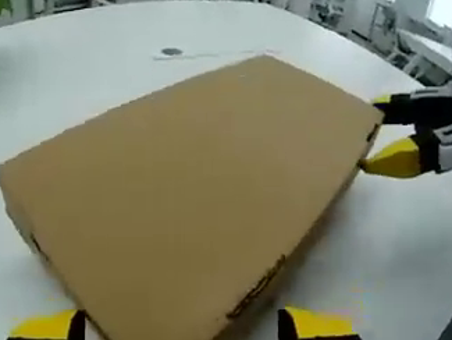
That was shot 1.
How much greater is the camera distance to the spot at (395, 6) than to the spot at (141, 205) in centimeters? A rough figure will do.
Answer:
About 373 centimeters.
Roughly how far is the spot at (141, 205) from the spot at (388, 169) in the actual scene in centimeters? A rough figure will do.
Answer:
About 18 centimeters.
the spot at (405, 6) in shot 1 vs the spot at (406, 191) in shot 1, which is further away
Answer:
The spot at (405, 6) in shot 1.
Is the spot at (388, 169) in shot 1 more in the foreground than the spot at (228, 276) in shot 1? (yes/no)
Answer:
No.
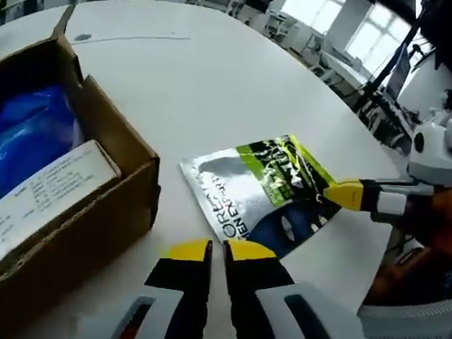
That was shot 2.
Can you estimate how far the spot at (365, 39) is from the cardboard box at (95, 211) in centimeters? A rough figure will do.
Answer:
About 523 centimeters.
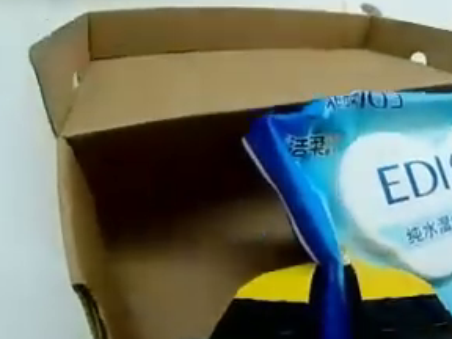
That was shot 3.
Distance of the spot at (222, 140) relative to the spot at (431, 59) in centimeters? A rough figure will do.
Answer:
About 22 centimeters.
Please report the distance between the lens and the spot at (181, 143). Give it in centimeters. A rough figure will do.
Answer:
About 17 centimeters.
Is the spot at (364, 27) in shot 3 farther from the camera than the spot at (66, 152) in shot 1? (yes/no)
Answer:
Yes.
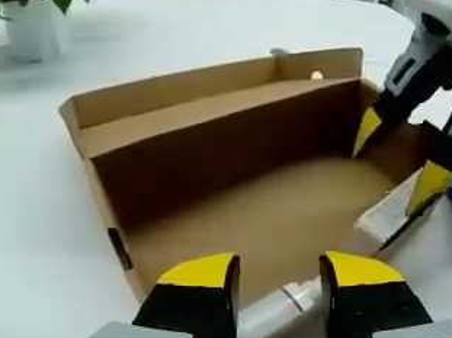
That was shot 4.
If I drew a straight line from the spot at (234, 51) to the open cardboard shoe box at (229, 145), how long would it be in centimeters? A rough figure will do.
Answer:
About 33 centimeters.
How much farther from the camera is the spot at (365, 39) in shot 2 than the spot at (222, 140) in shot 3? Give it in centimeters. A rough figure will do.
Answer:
260 centimeters.
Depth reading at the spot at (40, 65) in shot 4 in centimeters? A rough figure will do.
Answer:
About 47 centimeters.
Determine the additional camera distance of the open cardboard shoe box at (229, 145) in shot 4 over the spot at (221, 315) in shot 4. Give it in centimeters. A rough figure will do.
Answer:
About 19 centimeters.
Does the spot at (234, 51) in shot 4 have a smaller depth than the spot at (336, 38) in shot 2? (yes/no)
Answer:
Yes.
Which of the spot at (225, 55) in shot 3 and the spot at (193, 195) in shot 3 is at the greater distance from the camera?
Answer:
The spot at (225, 55) in shot 3.
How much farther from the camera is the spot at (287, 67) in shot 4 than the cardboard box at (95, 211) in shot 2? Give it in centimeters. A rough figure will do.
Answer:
37 centimeters.
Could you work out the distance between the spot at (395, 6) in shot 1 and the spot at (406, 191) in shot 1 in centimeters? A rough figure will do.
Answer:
About 530 centimeters.
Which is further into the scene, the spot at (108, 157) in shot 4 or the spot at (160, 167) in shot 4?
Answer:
The spot at (160, 167) in shot 4.
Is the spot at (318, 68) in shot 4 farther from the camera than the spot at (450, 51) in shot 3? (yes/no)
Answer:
Yes.
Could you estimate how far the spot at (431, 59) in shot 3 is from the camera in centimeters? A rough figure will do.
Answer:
About 25 centimeters.
